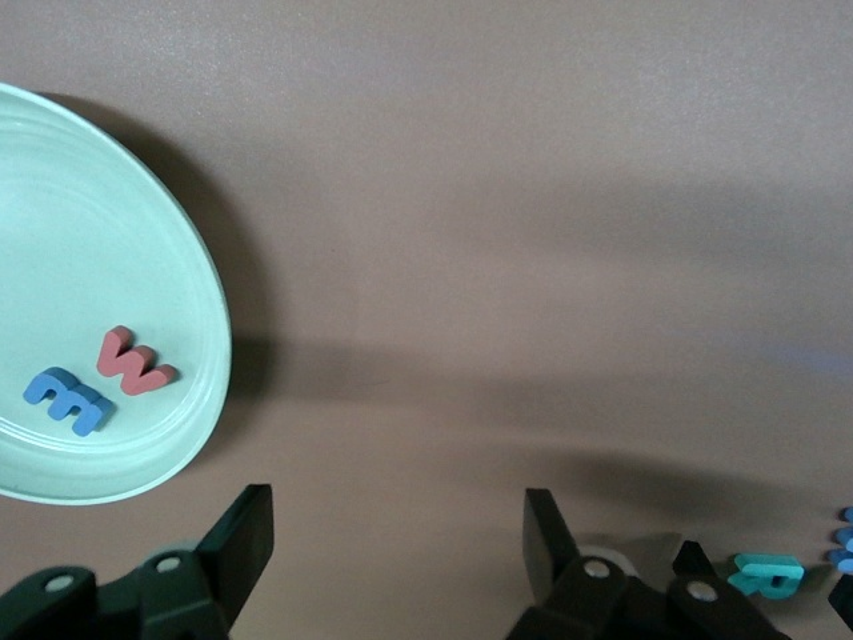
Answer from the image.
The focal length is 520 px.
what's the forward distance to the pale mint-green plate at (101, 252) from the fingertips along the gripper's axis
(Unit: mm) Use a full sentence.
Along the gripper's pointing direction, the pale mint-green plate at (101, 252) lies ahead of the fingertips by 84 mm.
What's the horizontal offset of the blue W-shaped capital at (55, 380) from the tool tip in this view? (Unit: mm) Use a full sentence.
Relative to the jaws, the side-to-side position of the blue W-shaped capital at (55, 380) is 177 mm left.
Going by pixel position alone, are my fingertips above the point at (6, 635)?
Yes.
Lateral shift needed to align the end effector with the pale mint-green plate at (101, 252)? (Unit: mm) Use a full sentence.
For the fingers to line up with the pale mint-green plate at (101, 252), the hand should shift 144 mm left.
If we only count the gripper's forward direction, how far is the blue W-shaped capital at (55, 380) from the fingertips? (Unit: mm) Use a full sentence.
The forward offset of the blue W-shaped capital at (55, 380) from the gripper's fingertips along the gripper's axis is 93 mm.
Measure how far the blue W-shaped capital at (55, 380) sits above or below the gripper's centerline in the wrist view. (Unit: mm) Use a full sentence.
The up/down offset of the blue W-shaped capital at (55, 380) from the tool axis, in the end effector's frame, is 27 mm up.
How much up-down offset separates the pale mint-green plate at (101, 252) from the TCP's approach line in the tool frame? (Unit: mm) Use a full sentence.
In the gripper's frame, the pale mint-green plate at (101, 252) sits relative to its pointing line, up or down, at 89 mm up.
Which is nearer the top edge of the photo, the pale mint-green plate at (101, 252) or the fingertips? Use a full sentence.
The pale mint-green plate at (101, 252) is closer to the top edge than the fingertips.
